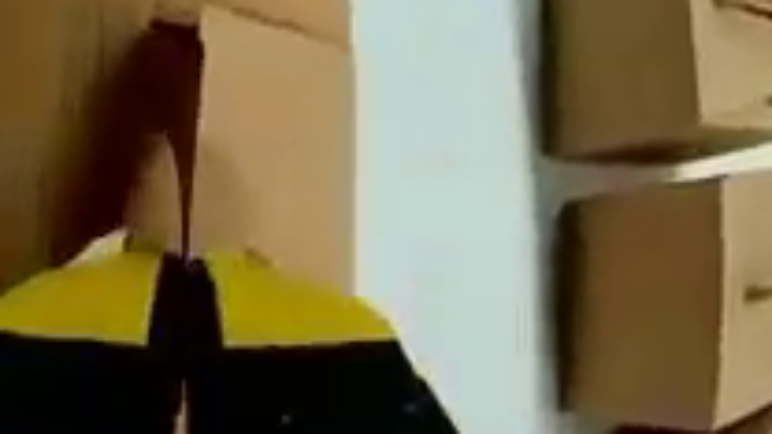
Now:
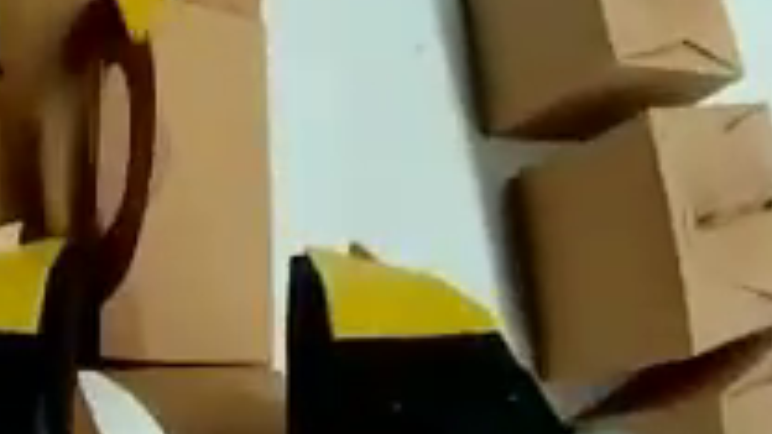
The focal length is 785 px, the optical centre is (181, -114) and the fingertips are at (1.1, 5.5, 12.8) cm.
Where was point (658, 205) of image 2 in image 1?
[713, 273]
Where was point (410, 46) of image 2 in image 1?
[486, 56]
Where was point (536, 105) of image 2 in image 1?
[608, 141]
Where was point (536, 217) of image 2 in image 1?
[585, 252]
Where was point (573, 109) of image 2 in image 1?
[643, 148]
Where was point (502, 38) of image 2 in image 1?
[582, 59]
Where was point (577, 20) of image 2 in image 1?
[666, 60]
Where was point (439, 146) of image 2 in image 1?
[501, 163]
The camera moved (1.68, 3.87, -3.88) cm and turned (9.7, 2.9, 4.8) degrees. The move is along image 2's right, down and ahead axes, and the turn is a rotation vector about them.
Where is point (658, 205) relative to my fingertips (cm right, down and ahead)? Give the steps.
In image 1: (713, 273)
Lens distortion: too large to triangulate
Depth: about 22.5 cm
Right of the camera: about 17.0 cm
Down from the camera: about 11.4 cm
Offset = (right, down, depth) - fingertips = (17.0, 11.4, 22.5) - (1.1, 5.5, 12.8) = (15.9, 5.9, 9.7) cm
Would the fingertips close on that exact spot? no
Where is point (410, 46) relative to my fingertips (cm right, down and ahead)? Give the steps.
In image 1: (486, 56)
Lens distortion: significant, but it mostly cancels in the depth
Without the rotation = (486, 56) rotated by (-9.7, -2.9, -4.8) degrees = (474, 171)
Disparity in y = 171 - 46 = 125 px
Pixels from centre = 171 - (-114) = 285 px
Depth = (focal length * move down - pixels from centre * move ahead) / disparity = (785 * 3.87 - 285 * (-3.88)) / 125 = (3037.95 - (-1105.8)) / 125 = 4143.75 / 125 = 33.1 cm
Right of the camera: about 10.1 cm
Down from the camera: about 7.1 cm
Offset = (right, down, depth) - fingertips = (10.1, 7.1, 33.1) - (1.1, 5.5, 12.8) = (9.0, 1.6, 20.3) cm
Would the fingertips close on that exact spot? no
